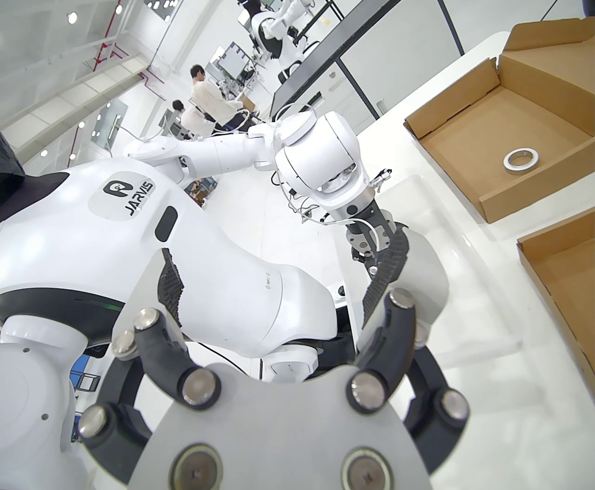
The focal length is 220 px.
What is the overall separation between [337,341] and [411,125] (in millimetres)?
549

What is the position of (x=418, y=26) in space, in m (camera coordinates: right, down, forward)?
(0.442, -0.718, 0.691)

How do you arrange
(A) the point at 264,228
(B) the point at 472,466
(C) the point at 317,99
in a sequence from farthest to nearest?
(A) the point at 264,228 → (C) the point at 317,99 → (B) the point at 472,466

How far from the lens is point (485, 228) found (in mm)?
357

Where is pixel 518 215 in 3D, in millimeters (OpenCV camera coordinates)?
(369, -36, 331)

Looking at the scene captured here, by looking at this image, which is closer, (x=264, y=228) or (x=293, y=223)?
(x=293, y=223)

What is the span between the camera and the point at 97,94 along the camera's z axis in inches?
168.91

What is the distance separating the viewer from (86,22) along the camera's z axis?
3.621 metres

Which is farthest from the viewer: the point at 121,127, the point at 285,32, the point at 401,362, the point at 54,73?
the point at 121,127

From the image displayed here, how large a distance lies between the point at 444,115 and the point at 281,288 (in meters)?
0.555

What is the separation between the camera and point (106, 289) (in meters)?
0.261

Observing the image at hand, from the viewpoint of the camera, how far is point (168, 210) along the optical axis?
34.8 cm

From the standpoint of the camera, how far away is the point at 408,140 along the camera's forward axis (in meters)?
0.582

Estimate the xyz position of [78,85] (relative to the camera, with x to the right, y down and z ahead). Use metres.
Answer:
(-4.155, -3.049, 4.114)

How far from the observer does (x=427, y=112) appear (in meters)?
0.498

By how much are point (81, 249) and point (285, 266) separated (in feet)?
1.270

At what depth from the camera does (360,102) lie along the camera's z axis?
2.866ft

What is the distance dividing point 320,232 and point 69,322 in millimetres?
1482

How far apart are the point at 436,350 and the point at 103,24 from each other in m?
7.011

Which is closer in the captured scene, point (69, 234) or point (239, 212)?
point (69, 234)

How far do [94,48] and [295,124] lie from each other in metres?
6.830

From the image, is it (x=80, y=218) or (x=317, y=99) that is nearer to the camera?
(x=80, y=218)

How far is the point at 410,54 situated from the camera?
75.4cm
